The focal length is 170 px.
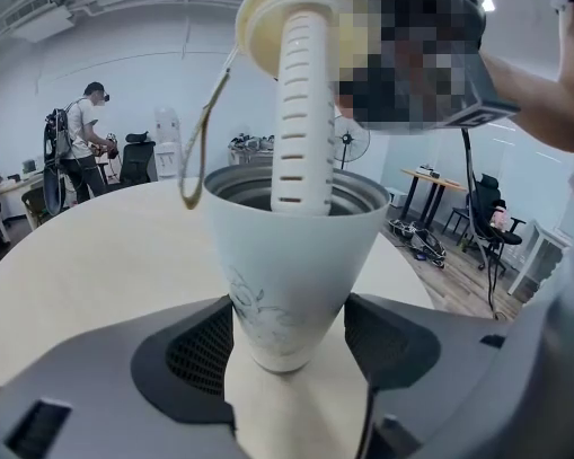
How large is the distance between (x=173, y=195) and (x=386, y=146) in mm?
4211

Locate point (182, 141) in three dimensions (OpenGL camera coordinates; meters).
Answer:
(-1.473, 1.204, -1.975)

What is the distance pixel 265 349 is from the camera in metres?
0.10

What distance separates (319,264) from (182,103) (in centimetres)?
277.0

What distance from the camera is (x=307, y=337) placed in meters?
0.09

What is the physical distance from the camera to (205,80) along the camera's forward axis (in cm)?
169.0

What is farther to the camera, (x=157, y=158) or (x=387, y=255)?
(x=157, y=158)

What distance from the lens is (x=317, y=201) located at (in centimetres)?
6.9

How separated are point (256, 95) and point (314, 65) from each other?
2.81m

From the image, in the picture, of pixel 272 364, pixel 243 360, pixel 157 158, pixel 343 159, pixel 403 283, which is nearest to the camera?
pixel 272 364

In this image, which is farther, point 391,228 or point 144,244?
point 391,228

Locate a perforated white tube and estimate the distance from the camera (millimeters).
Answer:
(307,112), 49 millimeters

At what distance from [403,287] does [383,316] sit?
0.770 ft

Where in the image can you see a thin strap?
(203,140)

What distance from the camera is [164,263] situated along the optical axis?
0.802 feet

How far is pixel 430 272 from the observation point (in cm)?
128.2

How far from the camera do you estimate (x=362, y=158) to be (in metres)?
3.21

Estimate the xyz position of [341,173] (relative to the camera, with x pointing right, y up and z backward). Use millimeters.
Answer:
(30, 31, -89)

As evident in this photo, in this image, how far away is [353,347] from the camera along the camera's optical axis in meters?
0.08

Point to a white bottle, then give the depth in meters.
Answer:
[280,270], 0.055 meters
